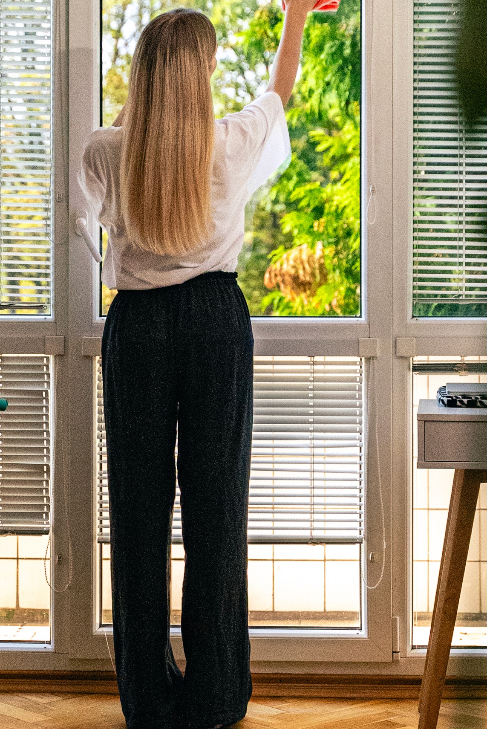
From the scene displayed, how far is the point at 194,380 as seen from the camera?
3.04 meters

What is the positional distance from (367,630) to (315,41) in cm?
155

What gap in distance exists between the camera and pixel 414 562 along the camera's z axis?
346 centimetres

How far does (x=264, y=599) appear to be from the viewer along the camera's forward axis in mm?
3489

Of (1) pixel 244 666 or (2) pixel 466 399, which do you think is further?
(1) pixel 244 666

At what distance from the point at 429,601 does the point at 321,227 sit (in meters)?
1.03

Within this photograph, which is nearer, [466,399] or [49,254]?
[466,399]

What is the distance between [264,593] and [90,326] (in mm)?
845

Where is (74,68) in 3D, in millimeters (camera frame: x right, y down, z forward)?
(-441, -773, 3357)

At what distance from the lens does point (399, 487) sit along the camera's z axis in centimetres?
344

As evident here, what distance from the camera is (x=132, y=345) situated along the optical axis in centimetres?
303

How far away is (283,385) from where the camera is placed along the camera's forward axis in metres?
3.43

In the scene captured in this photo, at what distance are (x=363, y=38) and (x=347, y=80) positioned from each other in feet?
0.38

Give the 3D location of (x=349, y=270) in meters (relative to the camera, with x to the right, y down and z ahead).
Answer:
(0.28, -0.25, 3.44)

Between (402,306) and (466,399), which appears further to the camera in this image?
(402,306)

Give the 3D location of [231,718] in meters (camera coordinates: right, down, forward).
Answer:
(-0.03, 0.84, 3.13)

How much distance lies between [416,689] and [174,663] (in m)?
0.67

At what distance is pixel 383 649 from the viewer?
345 cm

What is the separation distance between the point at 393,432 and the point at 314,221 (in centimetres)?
59

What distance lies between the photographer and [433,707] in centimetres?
289

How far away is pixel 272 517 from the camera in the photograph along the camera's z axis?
3442 mm
